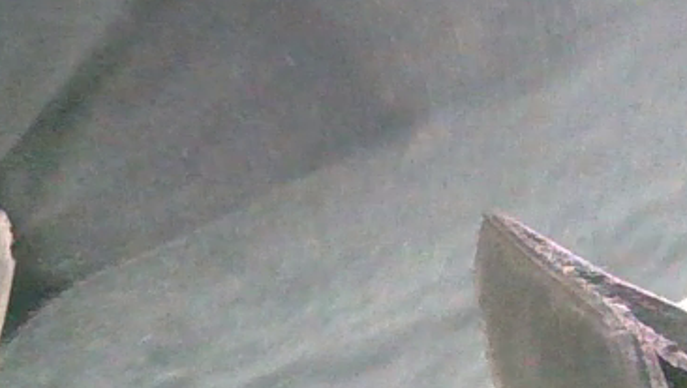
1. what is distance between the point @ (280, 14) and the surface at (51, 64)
4 cm
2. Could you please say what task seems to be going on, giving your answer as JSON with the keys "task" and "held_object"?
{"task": "unclear", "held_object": null}
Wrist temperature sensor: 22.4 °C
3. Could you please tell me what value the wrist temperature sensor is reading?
The wrist temperature sensor reads 22.4 °C.
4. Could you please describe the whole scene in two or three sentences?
The photo is a grainy close-up of a pale grey-green surface, with a darker shadowed area across the upper left. A worn, greyish finger or jaw, probably the gripper's, reaches in at the lower right, and a small part of another pale object shows at the left edge. No other distinct object can be made out.
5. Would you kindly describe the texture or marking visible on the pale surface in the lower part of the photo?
It has faint, soft ripples or streaks running diagonally across it.
